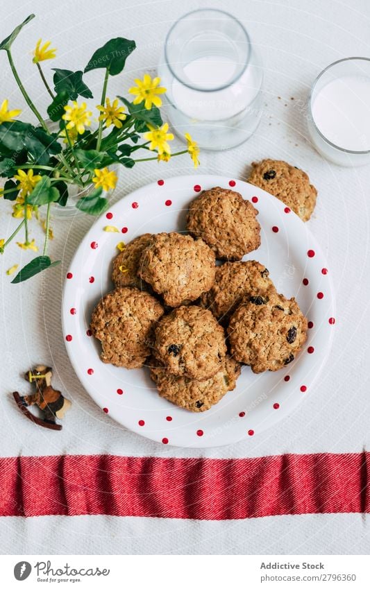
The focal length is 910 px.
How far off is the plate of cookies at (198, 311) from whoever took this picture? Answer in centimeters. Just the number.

81.1

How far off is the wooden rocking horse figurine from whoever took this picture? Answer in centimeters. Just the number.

87.9

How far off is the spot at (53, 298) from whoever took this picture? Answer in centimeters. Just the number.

89.1

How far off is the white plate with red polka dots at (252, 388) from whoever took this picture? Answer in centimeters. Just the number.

84.7

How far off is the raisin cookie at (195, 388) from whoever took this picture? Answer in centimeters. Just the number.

81.7

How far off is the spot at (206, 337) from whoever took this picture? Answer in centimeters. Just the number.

80.1

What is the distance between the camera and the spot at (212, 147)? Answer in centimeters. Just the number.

88.6

